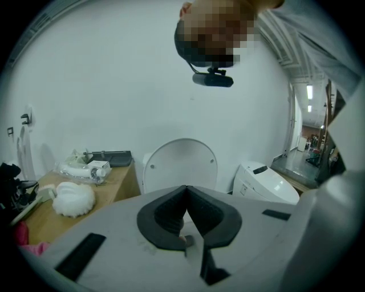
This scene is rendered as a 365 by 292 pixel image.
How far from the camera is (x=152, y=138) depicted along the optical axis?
1.676ft

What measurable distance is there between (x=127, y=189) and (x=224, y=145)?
72.0 cm

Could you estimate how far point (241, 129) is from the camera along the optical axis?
0.691m

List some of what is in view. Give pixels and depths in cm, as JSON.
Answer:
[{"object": "black tray", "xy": [111, 157], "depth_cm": 43.4}, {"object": "plain white wall", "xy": [115, 86], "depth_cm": 36.4}]

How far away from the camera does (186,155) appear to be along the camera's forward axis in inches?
14.33

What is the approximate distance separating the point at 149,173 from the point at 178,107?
411 mm

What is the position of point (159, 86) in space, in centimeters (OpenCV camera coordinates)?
(-14.1, -35.1, 44.3)

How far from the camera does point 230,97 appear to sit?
23.09 inches

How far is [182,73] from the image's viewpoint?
45.5cm

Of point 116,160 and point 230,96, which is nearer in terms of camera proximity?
point 116,160

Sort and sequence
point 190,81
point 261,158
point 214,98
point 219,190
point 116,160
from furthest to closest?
point 261,158 > point 219,190 > point 214,98 > point 190,81 > point 116,160

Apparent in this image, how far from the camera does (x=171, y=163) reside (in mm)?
350

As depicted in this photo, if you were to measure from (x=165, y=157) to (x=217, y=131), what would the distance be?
1.538ft

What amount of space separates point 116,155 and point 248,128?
108.8 cm

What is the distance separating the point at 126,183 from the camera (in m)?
0.335

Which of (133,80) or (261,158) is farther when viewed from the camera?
(261,158)

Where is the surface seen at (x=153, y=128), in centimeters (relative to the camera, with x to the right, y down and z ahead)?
(-17.8, -10.2, 50.0)

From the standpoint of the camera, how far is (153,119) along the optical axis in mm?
485
